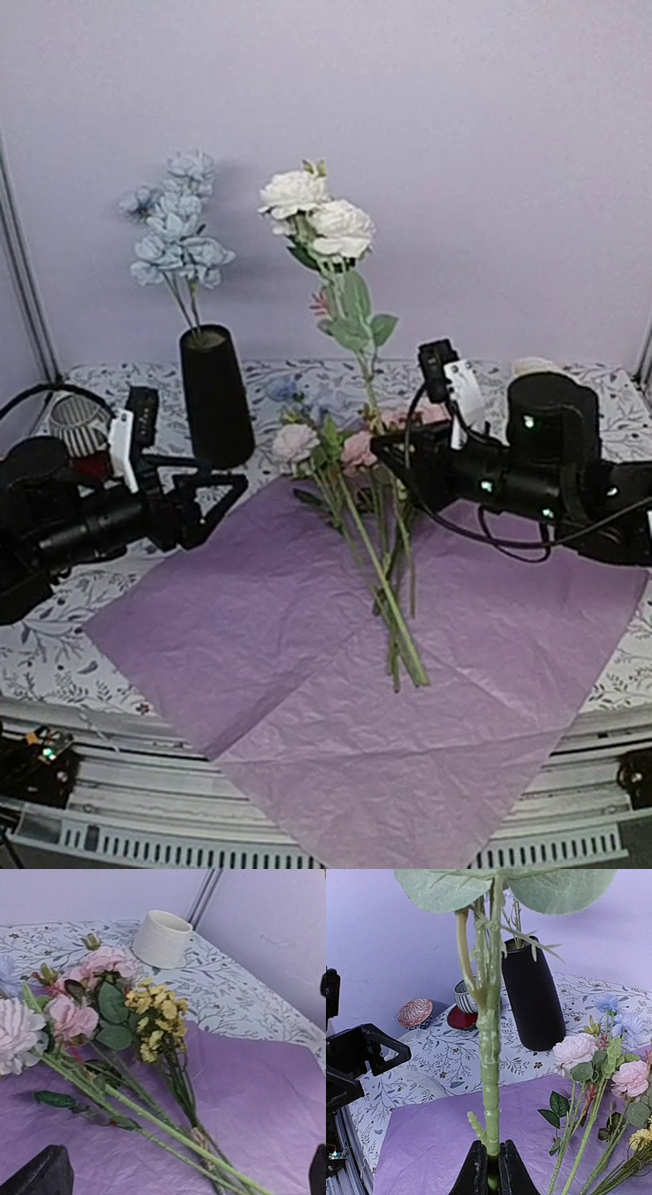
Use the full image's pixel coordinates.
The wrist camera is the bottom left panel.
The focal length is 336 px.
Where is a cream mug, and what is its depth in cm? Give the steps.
Position in the image: (163, 938)
Edge pixels: (137, 932), (187, 948)
Span in the image = √((187 − 137)² + (948 − 932)²) = 52 px
True span ≈ 10.4 cm
Distance from the camera = focal length × true span ÷ span in the image = 336 × 10.4 ÷ 52 = 67.2 cm
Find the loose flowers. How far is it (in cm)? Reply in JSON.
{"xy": [71, 1018], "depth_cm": 36.7}
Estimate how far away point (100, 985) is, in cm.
45.0
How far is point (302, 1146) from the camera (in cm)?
40.8
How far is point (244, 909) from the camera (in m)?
0.87
